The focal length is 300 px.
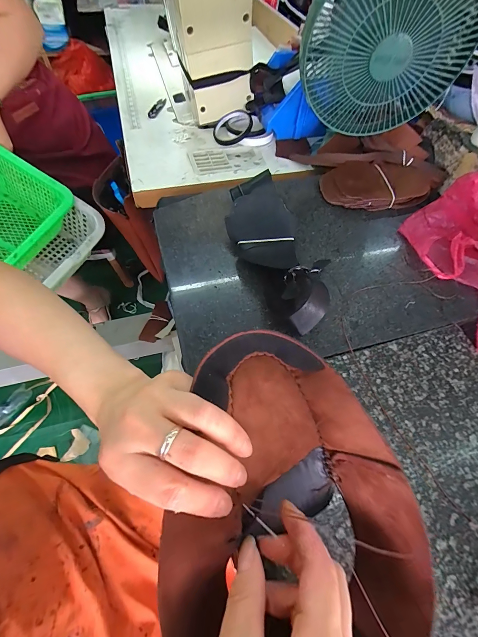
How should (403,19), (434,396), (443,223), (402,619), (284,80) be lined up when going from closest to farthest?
(402,619)
(434,396)
(403,19)
(443,223)
(284,80)

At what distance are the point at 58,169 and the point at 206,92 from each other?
1.697 feet

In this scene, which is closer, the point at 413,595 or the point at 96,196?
the point at 413,595

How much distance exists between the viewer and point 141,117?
2.250ft

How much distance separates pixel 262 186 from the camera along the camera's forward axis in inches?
18.34

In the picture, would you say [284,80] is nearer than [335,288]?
No

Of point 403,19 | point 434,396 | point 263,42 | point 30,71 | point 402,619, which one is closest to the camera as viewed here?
point 402,619

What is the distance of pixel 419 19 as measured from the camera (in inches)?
14.77

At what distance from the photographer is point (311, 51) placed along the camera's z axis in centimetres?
41.4

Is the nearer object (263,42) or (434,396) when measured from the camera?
(434,396)

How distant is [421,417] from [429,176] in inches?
18.42

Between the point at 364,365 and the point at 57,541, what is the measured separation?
402 millimetres

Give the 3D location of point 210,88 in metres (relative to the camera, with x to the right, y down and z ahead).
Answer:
(-0.059, -0.481, 0.618)

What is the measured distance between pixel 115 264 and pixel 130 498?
41.47 inches

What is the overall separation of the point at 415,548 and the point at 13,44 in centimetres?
114.1

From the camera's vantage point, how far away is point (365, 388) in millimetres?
340

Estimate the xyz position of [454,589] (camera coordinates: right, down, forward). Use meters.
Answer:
(0.180, 0.227, 0.247)

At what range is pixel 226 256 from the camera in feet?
1.459

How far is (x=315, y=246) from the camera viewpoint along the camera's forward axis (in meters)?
0.468

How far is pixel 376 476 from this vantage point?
0.208 m

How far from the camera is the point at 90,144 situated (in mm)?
875

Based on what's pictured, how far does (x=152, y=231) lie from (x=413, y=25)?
54.8cm

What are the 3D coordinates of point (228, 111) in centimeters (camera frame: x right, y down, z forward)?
(-2.3, -46.5, 66.2)
